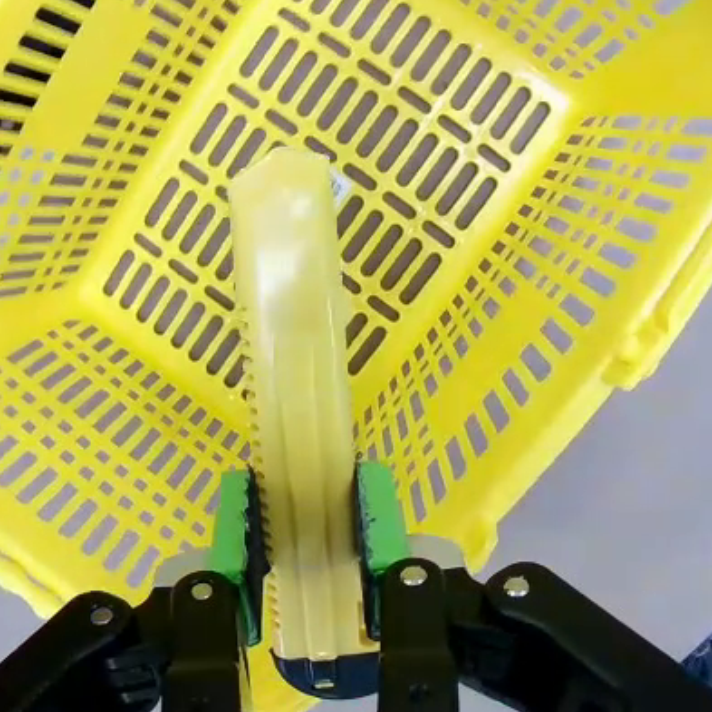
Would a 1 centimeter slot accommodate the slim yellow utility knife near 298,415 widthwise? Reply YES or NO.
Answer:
NO
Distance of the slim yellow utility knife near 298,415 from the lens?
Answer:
I'd say 13.4 centimeters.
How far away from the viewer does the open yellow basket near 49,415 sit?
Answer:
It's 32.1 centimeters away.
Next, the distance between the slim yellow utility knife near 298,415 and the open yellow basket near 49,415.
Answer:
It comes to 22.2 centimeters.
